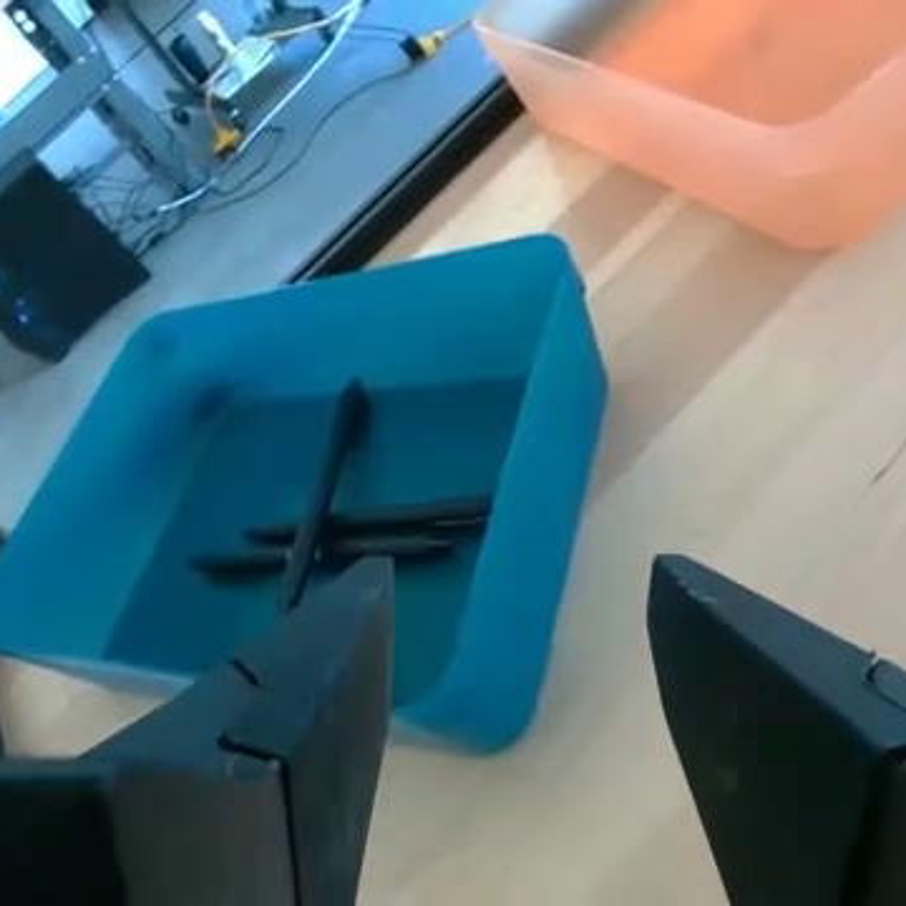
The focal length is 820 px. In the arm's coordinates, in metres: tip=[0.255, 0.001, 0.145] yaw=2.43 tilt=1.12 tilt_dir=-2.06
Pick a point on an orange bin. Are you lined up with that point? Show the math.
Orange bin: pixel (864, 99)
Going straight down, the gripper lands at: (727, 891)
Error right in the picture ≈ 0.109 m
Error up in the picture ≈ 0.215 m
Picture right, in the arm's axes = (cos(yaw), sin(yaw)) = (cos(2.43), sin(2.43)) = (-0.757, 0.653)
Picture up, in the arm's axes = (-sin(yaw), cos(yaw)) = (-0.653, -0.757)
Move = error right × picture right + error up × picture up = 0.109 × (-0.757, 0.653) + 0.215 × (-0.653, -0.757) = (-0.223, -0.092) m
Goal = tip + move = (0.255, 0.001) + (-0.223, -0.092) = (0.032, -0.091) m
Distance to move = √((-0.223)² + (-0.092)²) = 0.241 m
Lined up (within 0.02 m)? 0.241 ≥ 0.02, so no
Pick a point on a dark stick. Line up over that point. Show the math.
Dark stick: pixel (348, 426)
Going straight down, the gripper lands at: (727, 891)
Error right in the picture ≈ -0.132 m
Error up in the picture ≈ 0.220 m
Picture right, in the arm's axes = (cos(yaw), sin(yaw)) = (cos(2.43), sin(2.43)) = (-0.757, 0.653)
Picture up, in the arm's axes = (-sin(yaw), cos(yaw)) = (-0.653, -0.757)
Move = error right × picture right + error up × picture up = -0.132 × (-0.757, 0.653) + 0.220 × (-0.653, -0.757) = (-0.044, -0.253) m
Goal = tip + move = (0.255, 0.001) + (-0.044, -0.253) = (0.211, -0.252) m
Distance to move = √((-0.044)² + (-0.253)²) = 0.257 m
Lined up before moving (within 0.02 m)? 0.257 ≥ 0.02, so no
